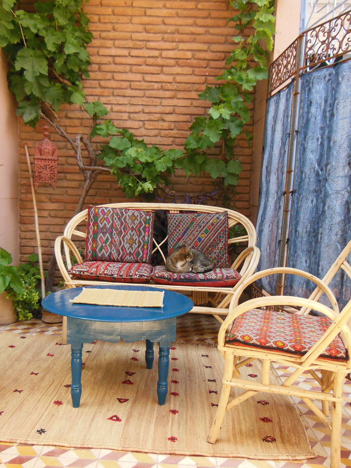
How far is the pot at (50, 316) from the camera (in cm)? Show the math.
Opposite edges: (41, 313), (62, 321)
Real span ~ 16.4 cm
Span in the image = sqrt((62 - 41)**2 + (321 - 313)**2) = 22 px
Focal length ~ 450 px
Depth = focal length * real span / span in the image = 450 * 16.4 / 22 = 335.5 cm
